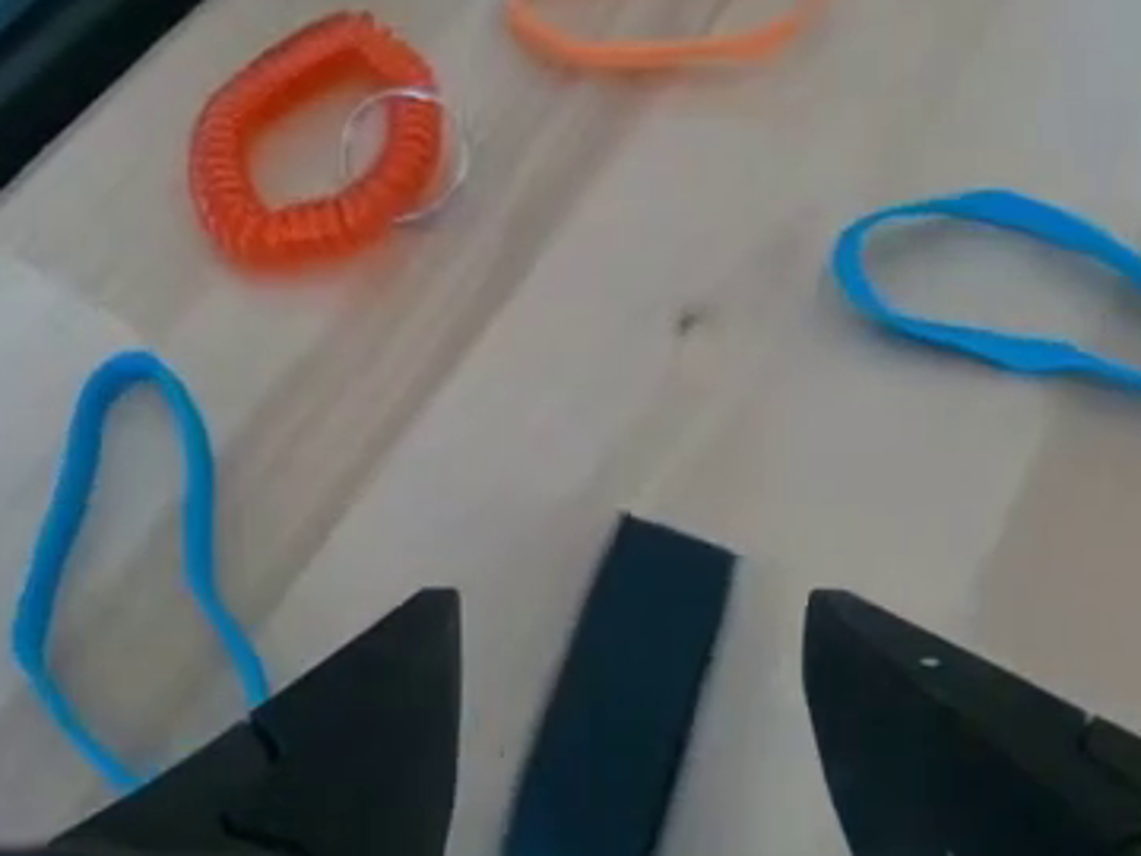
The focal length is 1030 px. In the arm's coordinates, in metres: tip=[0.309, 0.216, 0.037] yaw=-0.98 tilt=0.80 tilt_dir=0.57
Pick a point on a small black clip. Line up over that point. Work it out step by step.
Small black clip: at (619, 711)
Going straight down, the gripper lands at: (623, 704)
Error right in the image ≈ -0.001 m
Error up in the image ≈ -0.001 m
Image right, in the arm's axes = (cos(yaw), sin(yaw)) = (cos(-0.98), sin(-0.98)) = (0.557, -0.830)
Image up, in the arm's axes = (-sin(yaw), cos(yaw)) = (0.830, 0.557)
Move = error right · image right + error up · image up = -0.001 · (0.557, -0.830) + (-0.001) · (0.830, 0.557) = (-0.001, 0.000) m
Target = tip + move = (0.309, 0.216) + (-0.001, 0.000) = (0.308, 0.216) m
Length of the move = √((-0.001)² + 0.000²) = 0.001 m
Already lined up (within 0.02 m)? 0.001 < 0.02, so yes
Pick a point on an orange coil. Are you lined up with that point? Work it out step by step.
Orange coil: at (318, 131)
Going straight down, the gripper lands at: (623, 704)
Error right in the image ≈ -0.055 m
Error up in the image ≈ 0.112 m
Image right, in the arm's axes = (cos(yaw), sin(yaw)) = (cos(-0.98), sin(-0.98)) = (0.557, -0.830)
Image up, in the arm's axes = (-sin(yaw), cos(yaw)) = (0.830, 0.557)
Move = error right · image right + error up · image up = -0.055 · (0.557, -0.830) + 0.112 · (0.830, 0.557) = (0.062, 0.108) m
Target = tip + move = (0.309, 0.216) + (0.062, 0.108) = (0.371, 0.324) m
Length of the move = √(0.062² + 0.108²) = 0.125 m
Lined up (within 0.02 m)? 0.125 ≥ 0.02, so no
